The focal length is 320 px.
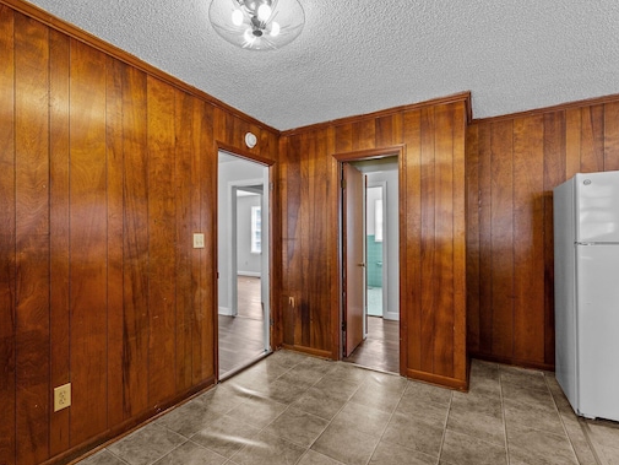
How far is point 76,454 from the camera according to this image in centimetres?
172

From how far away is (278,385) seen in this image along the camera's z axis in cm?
270

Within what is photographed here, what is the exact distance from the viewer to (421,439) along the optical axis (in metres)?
2.05

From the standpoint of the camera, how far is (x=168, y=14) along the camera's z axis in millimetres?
1645

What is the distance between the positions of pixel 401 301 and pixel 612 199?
5.34 ft

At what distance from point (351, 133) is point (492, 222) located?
1.70 metres

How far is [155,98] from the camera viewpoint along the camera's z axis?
221 centimetres

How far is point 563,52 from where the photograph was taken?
2.16 m

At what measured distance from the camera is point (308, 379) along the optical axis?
2.84 metres

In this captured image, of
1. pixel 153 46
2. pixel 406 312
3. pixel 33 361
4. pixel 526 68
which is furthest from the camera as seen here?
pixel 406 312

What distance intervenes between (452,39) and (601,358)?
2326mm

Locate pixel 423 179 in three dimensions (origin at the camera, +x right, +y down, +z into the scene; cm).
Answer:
(100, -47, 289)

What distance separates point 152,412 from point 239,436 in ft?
2.20

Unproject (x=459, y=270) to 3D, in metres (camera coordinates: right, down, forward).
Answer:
(1.25, 0.32, 2.75)

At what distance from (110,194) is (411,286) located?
2.49 metres

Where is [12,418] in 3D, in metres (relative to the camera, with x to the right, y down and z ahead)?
(-1.48, 0.93, 1.47)

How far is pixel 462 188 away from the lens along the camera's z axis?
108 inches

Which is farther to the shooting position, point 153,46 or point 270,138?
point 270,138

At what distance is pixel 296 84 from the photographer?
8.17ft

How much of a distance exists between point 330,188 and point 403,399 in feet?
6.57

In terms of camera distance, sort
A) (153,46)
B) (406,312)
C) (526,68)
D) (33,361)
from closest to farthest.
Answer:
(33,361) → (153,46) → (526,68) → (406,312)

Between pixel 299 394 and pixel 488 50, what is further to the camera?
pixel 299 394

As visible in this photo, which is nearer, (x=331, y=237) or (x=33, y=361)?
(x=33, y=361)
